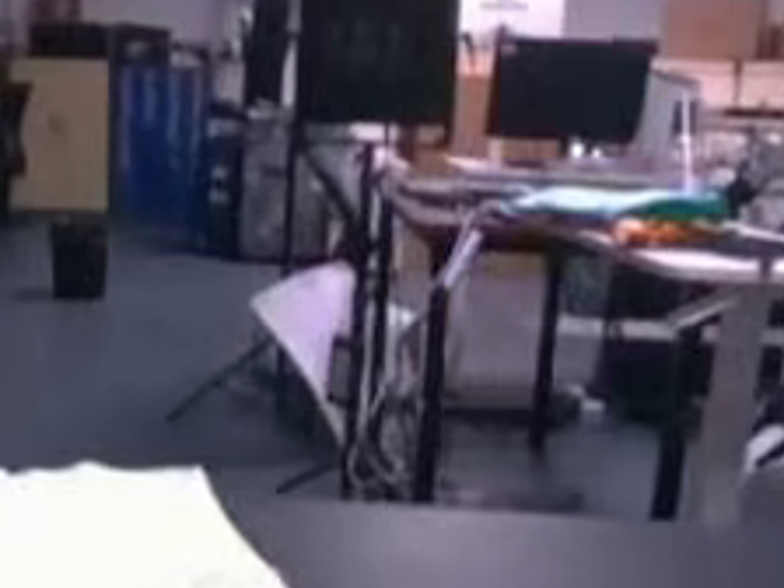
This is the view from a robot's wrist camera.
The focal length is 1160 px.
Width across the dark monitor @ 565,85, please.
approximately 31 cm
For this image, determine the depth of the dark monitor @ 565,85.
approximately 369 cm
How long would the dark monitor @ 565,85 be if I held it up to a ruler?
approximately 49 cm
